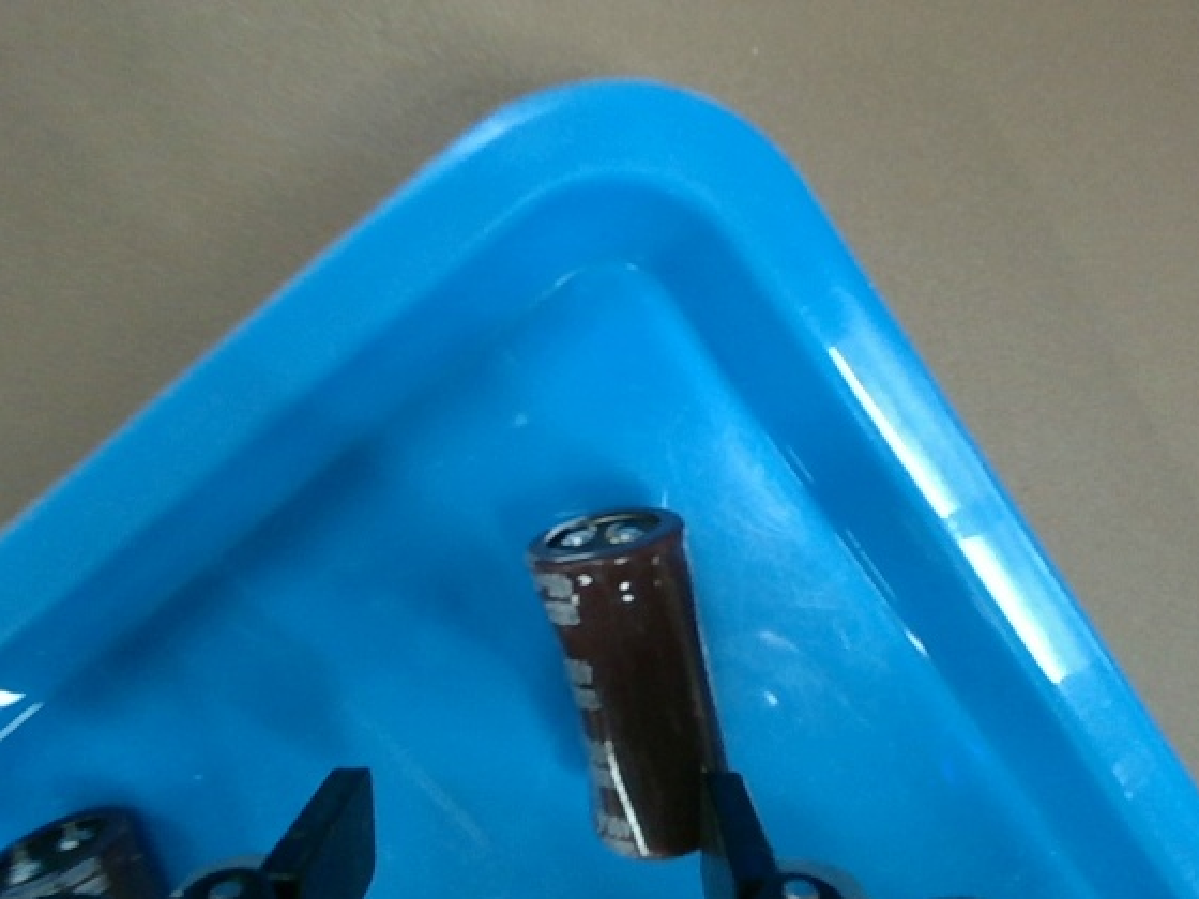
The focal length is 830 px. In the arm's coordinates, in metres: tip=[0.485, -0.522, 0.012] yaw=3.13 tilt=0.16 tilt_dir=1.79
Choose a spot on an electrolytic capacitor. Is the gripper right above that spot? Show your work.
Electrolytic capacitor: pixel (628, 675)
Going straight down, the gripper lands at: (536, 798)
Error right in the picture ≈ 0.018 m
Error up in the picture ≈ 0.040 m
Picture right, in the arm's axes = (cos(yaw), sin(yaw)) = (cos(3.13), sin(3.13)) = (-1.000, 0.012)
Picture up, in the arm's axes = (-sin(yaw), cos(yaw)) = (-0.012, -1.000)
Move = error right × picture right + error up × picture up = 0.018 × (-1.000, 0.012) + 0.040 × (-0.012, -1.000) = (-0.018, -0.040) m
Target = tip + move = (0.485, -0.522) + (-0.018, -0.040) = (0.467, -0.562) m
Distance to move = √((-0.018)² + (-0.040)²) = 0.044 m
Lined up (within 0.02 m)? 0.044 ≥ 0.02, so no
